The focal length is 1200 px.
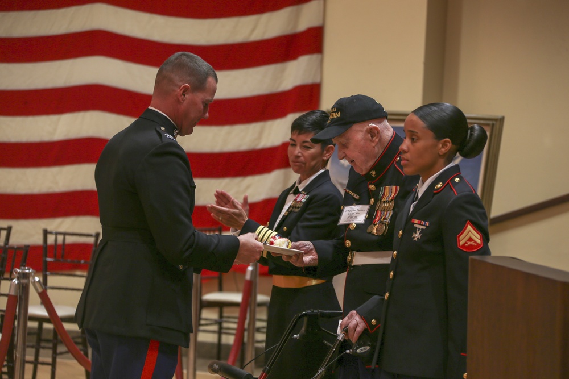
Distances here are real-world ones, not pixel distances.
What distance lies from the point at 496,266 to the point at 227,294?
7.93 m

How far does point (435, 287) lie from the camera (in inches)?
136

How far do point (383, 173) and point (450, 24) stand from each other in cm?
540

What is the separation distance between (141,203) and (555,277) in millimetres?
2067

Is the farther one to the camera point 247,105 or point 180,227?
point 247,105

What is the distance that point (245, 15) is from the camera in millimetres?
10406

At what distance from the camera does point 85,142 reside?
34.9ft

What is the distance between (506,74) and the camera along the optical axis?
9.06 meters

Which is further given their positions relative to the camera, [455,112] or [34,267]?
[34,267]

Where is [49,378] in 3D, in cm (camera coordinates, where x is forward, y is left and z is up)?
(930, 183, -147)

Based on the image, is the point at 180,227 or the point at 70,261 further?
the point at 70,261

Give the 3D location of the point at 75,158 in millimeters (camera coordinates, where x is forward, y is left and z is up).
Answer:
(10703, 1872, 275)

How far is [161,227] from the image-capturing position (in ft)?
11.4

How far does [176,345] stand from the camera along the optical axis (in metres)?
3.68

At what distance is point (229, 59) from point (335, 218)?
17.6 ft

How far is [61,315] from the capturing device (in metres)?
8.52

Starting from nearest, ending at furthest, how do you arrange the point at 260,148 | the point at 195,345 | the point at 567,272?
the point at 567,272
the point at 195,345
the point at 260,148

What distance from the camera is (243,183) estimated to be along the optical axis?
10.3 metres

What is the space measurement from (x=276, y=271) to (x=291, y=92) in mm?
4915

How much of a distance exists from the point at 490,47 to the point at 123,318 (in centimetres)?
626

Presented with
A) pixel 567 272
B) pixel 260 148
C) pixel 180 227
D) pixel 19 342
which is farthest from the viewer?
pixel 260 148

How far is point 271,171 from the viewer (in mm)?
10141

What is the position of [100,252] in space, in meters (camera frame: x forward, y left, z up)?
(3.71, 0.57, -0.19)
